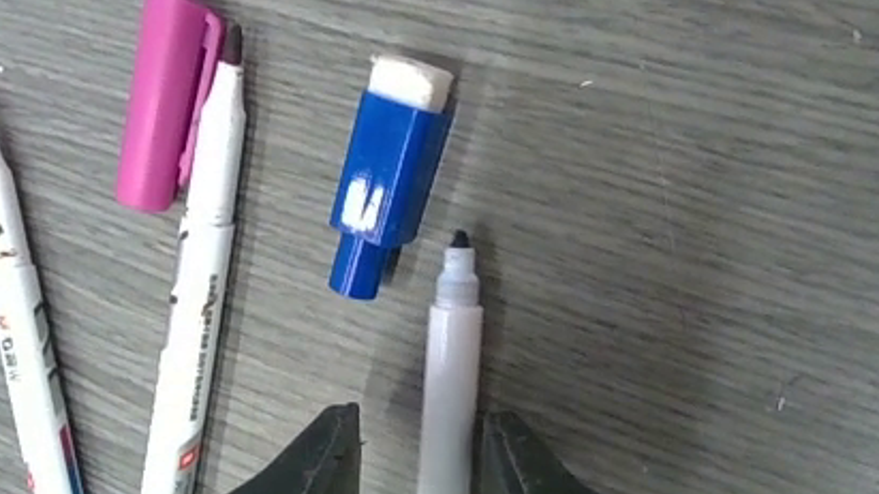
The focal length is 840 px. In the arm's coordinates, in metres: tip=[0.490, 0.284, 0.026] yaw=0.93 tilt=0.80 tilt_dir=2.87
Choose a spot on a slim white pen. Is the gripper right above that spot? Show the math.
Slim white pen: pixel (208, 225)
Going straight down, the gripper lands at: (419, 426)
Gap right in the image ≈ -0.041 m
Gap up in the image ≈ 0.035 m
Image right, in the arm's axes = (cos(yaw), sin(yaw)) = (cos(0.93), sin(0.93)) = (0.598, 0.802)
Image up, in the arm's axes = (-sin(yaw), cos(yaw)) = (-0.802, 0.598)
Move = gap right * image right + gap up * image up = -0.041 * (0.598, 0.802) + 0.035 * (-0.802, 0.598) = (-0.053, -0.012) m
Goal = tip + move = (0.490, 0.284) + (-0.053, -0.012) = (0.437, 0.272) m
Length of the move = sqrt((-0.053)^2 + (-0.012)^2) = 0.054 m
Lined up (within 0.02 m)? 0.054 >= 0.02, so no
